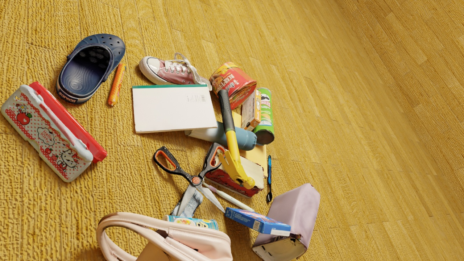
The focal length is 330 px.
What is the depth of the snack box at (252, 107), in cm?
109.9
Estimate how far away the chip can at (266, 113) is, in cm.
113.5
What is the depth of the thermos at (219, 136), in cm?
96.0
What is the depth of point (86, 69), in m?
0.755
